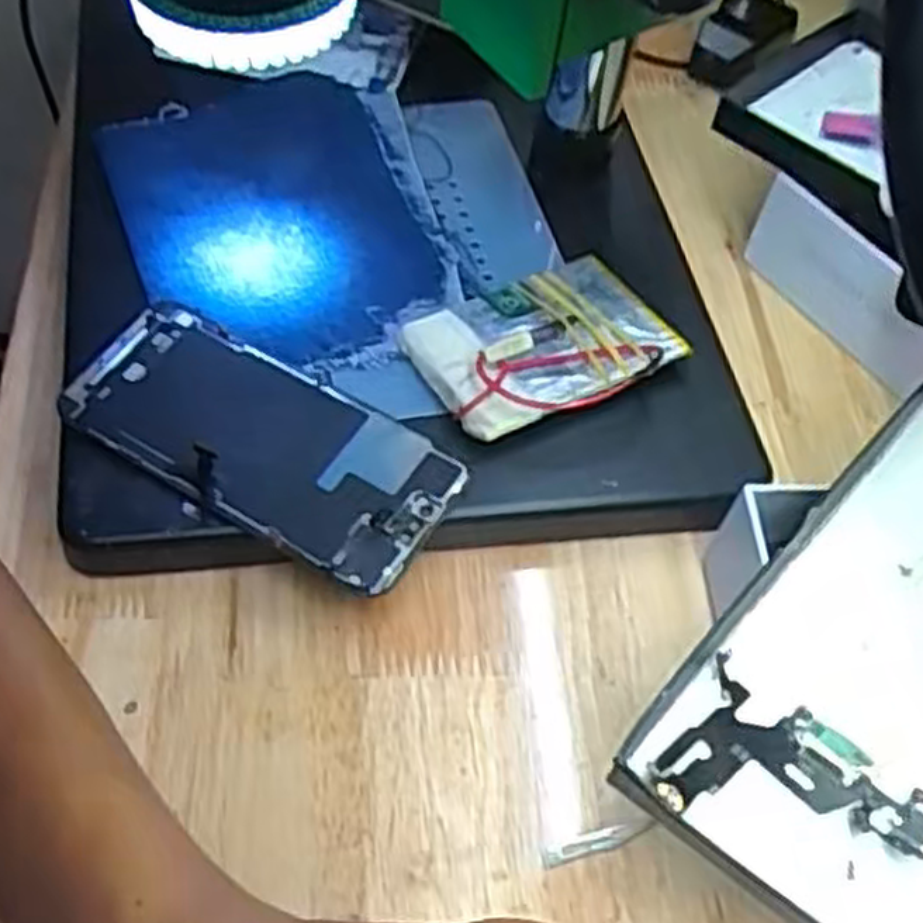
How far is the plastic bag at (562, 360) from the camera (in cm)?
40.9
